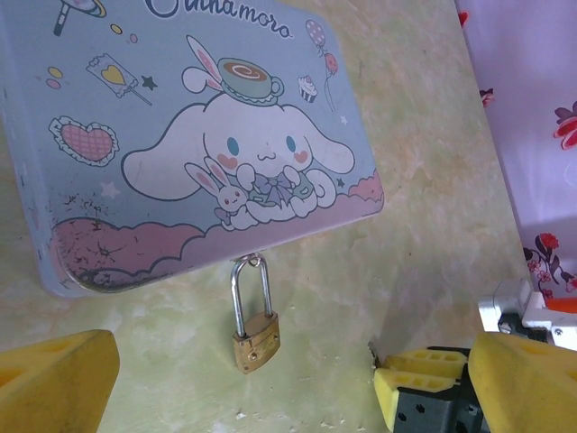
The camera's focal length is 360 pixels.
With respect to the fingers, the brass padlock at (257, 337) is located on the left.
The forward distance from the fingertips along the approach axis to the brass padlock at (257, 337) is 3 in.
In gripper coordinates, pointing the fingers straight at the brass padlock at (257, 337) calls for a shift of 1 in left and 3 in down.
